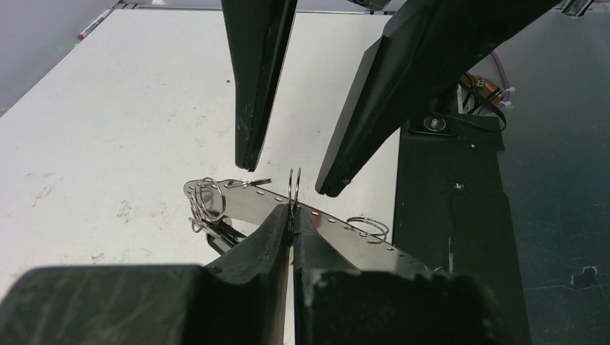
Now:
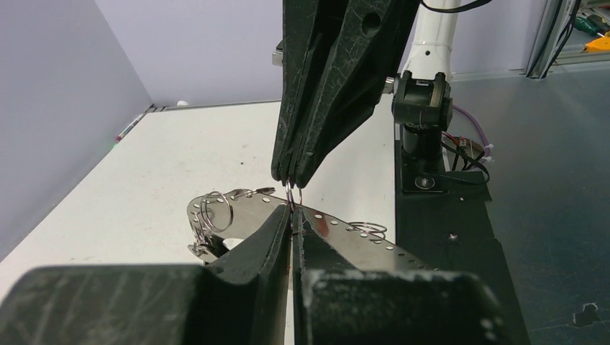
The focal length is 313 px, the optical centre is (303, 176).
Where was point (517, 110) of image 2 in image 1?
[545, 51]
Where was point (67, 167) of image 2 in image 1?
[16, 66]
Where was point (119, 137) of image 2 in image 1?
[81, 36]
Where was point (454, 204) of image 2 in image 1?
[463, 151]
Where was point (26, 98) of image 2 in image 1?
out of view
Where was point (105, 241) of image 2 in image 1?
[67, 158]
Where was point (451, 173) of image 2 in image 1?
[464, 116]
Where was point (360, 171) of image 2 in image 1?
hidden
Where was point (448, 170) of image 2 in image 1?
[461, 112]
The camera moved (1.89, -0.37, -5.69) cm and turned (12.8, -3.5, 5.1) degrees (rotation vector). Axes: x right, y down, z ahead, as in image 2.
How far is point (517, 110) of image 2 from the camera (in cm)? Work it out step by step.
In image 1: (545, 51)
Lens distortion: small
With the camera's turn undone = (545, 51) rotated by (-12.8, 3.5, -5.1) degrees = (550, 102)
Parallax in x = 550 - 517 = 33 px
Pixels from centre = 550 - 303 = 247 px
Depth = (focal length × move right - pixels from centre × move ahead) / parallax = (313 × 1.89 - 247 × (-5.69)) / 33 = (591.57 - (-1405.43)) / 33 = 1997 / 33 = 60.5 cm
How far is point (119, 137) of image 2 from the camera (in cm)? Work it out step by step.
In image 1: (81, 36)
Lens distortion: small
With the camera's turn undone = (81, 36) rotated by (-12.8, 3.5, -5.1) degrees = (114, 134)
Parallax in x = 114 - 119 = -5 px, too small to triangulate
Estimated depth ≈ 86.4 cm
